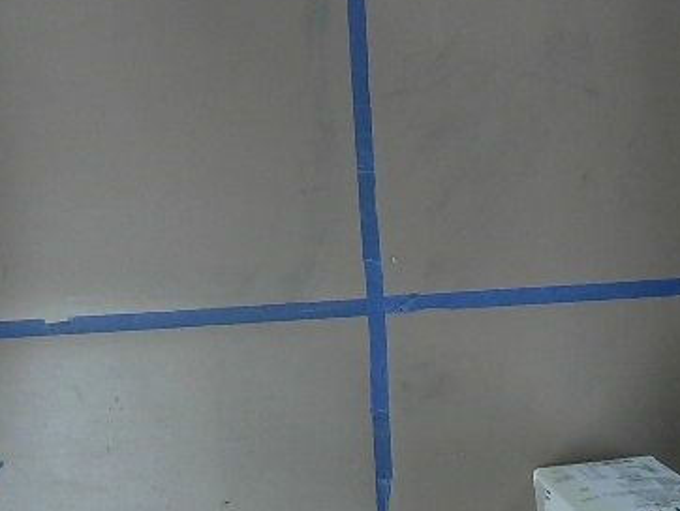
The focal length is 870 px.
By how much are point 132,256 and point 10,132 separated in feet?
0.316

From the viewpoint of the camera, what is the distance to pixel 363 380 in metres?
0.502

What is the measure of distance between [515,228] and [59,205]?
0.259 m

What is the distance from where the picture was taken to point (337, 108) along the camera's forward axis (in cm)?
49.9

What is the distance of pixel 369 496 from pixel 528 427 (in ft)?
0.334

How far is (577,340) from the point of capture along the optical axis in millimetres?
502

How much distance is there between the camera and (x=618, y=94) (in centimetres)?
50.0

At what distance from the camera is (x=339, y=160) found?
19.68 inches

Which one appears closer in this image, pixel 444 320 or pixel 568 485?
pixel 568 485

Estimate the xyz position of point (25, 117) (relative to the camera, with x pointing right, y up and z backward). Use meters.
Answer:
(-0.176, 0.077, -0.498)

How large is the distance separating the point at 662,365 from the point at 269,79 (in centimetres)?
27.9

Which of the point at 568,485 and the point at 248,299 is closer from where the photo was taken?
the point at 568,485

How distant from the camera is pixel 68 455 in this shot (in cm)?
50.1

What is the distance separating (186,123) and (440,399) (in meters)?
0.214

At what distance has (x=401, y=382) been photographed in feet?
1.646

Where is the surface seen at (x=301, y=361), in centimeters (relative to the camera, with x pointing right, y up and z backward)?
(-2.2, -6.1, -50.1)

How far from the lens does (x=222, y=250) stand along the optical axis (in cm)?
50.0

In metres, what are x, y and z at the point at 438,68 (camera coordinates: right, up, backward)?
(0.055, 0.105, -0.499)

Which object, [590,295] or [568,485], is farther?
[590,295]

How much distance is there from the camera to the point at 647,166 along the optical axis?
0.501m

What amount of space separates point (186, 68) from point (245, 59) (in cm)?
3.3
